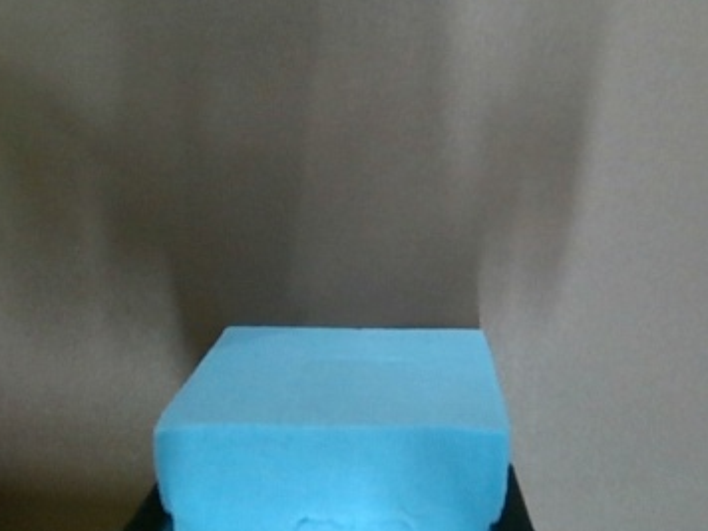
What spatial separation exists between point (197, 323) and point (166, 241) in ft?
0.068

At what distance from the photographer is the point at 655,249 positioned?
0.175 meters

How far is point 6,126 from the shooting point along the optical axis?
0.166m

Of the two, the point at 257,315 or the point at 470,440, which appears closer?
the point at 470,440

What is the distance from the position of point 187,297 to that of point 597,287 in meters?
0.095

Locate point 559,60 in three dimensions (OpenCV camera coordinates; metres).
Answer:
(0.044, -0.044, 0.161)

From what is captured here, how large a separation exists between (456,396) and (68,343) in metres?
0.094

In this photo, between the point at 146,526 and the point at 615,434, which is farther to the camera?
the point at 615,434

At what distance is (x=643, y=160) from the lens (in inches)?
6.62

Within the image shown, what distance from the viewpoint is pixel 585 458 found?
19.3 cm

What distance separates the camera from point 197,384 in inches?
5.80

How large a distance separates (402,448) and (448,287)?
5.5 centimetres

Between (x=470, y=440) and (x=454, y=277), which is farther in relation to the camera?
(x=454, y=277)

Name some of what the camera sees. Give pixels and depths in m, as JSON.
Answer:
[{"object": "blue cube", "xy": [335, 518], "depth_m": 0.133}]

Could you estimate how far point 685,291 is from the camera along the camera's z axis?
0.178 meters

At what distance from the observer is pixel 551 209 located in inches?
6.76

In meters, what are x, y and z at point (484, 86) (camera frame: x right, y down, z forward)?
(0.028, -0.038, 0.163)

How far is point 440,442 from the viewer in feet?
0.426
